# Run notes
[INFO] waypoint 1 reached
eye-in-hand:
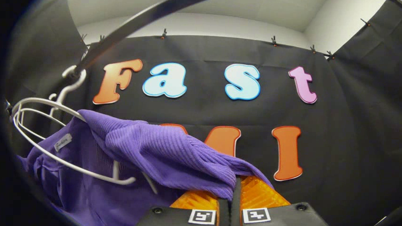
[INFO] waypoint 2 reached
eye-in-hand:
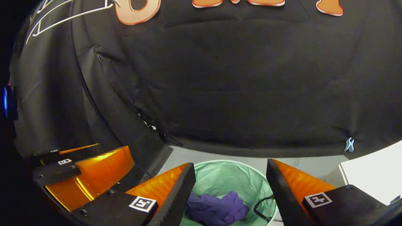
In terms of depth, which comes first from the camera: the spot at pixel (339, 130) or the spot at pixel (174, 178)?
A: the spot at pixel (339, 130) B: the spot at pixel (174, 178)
B
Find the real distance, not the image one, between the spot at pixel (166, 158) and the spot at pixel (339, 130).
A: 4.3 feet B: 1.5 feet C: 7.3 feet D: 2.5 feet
A
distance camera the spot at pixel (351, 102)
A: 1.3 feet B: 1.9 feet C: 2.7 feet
B
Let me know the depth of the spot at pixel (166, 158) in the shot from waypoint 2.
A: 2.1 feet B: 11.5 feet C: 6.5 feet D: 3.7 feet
D
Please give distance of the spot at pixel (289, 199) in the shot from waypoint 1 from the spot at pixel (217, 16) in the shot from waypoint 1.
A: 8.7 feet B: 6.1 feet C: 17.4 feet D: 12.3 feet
A
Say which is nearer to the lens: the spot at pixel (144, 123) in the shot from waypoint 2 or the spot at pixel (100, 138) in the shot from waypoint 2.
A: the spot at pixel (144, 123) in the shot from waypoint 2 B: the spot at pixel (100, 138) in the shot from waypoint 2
B
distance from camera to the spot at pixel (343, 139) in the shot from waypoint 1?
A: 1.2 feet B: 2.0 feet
B
